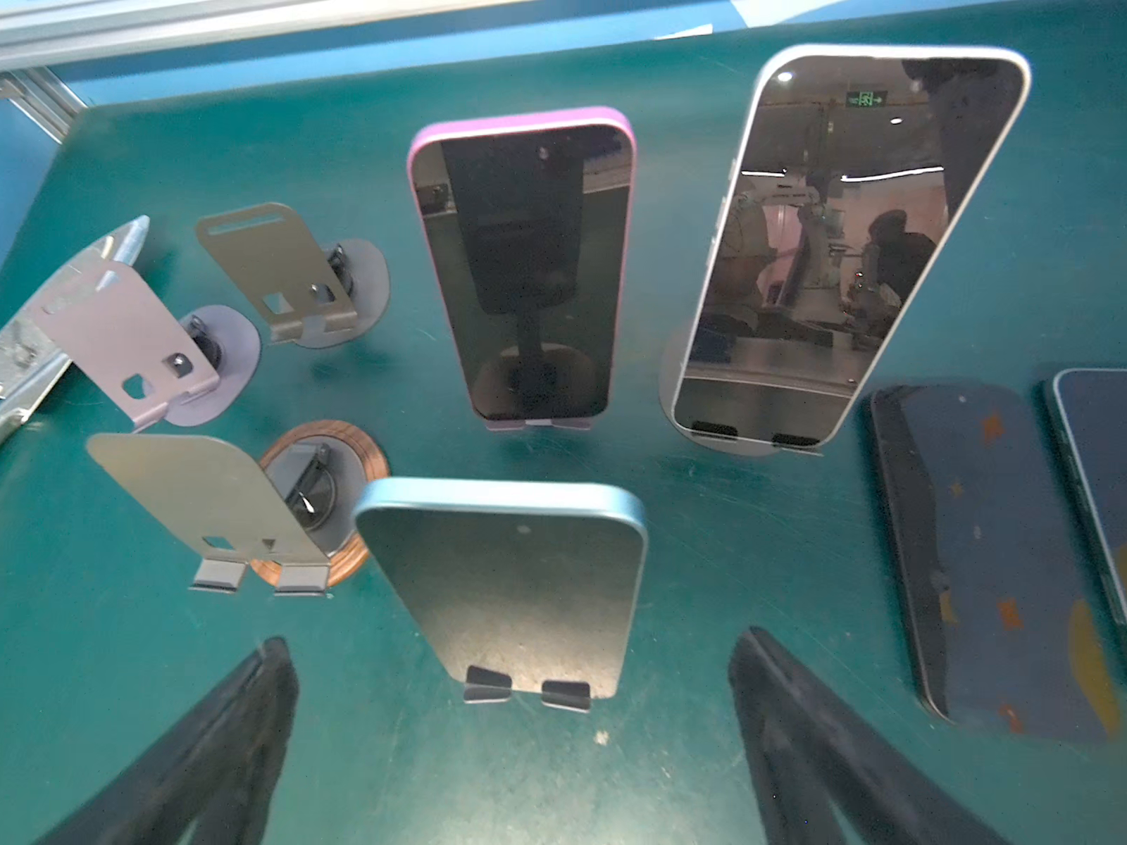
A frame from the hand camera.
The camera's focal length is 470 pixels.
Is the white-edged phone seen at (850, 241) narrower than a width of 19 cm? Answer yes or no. Yes
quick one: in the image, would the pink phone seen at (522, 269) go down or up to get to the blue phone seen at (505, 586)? Down
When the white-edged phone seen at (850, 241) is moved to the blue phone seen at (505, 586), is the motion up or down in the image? Down
